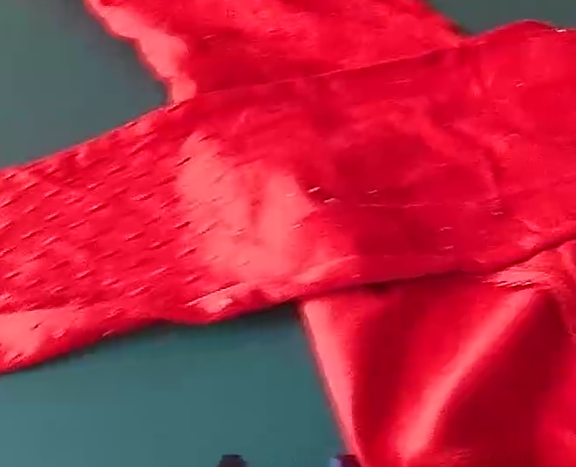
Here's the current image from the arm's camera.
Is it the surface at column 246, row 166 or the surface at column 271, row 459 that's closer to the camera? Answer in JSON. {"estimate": "surface at column 271, row 459"}
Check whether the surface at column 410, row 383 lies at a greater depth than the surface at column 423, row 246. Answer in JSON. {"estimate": false}
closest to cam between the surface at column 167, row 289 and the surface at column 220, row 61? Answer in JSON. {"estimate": "surface at column 167, row 289"}
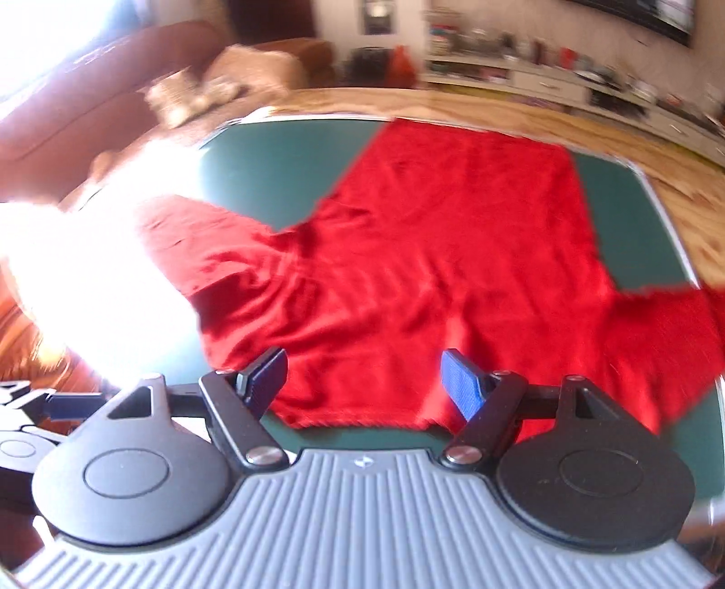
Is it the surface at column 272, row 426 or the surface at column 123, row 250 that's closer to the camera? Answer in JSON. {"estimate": "surface at column 272, row 426"}
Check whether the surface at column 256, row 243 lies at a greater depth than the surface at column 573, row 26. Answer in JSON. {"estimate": false}
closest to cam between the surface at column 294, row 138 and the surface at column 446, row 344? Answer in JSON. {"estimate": "surface at column 446, row 344"}
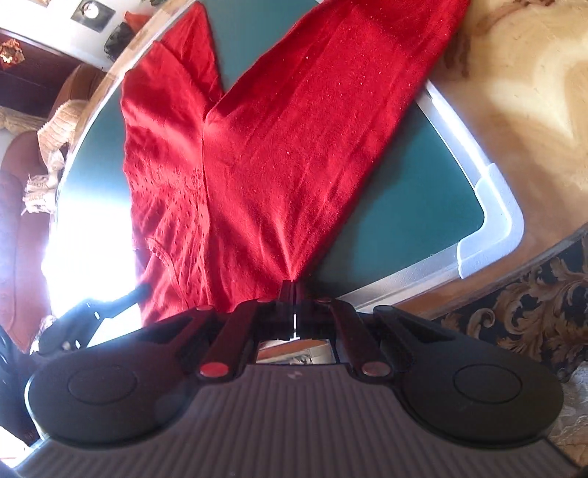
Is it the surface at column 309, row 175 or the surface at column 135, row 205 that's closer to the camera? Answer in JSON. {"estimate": "surface at column 309, row 175"}
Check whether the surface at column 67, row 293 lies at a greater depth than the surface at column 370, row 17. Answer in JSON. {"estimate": true}
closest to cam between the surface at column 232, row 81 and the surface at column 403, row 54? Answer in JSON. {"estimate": "surface at column 403, row 54"}
